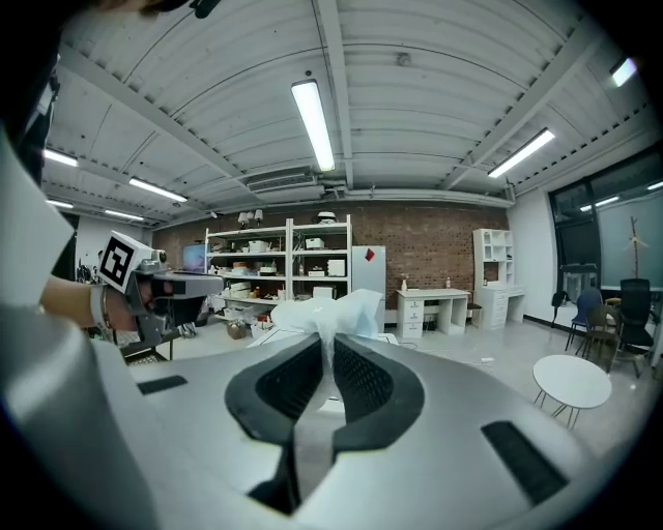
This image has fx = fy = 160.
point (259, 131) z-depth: 155.3cm
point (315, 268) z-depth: 257.9cm
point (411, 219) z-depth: 283.2cm
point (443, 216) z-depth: 272.9cm
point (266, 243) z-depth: 284.1cm
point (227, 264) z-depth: 320.9cm
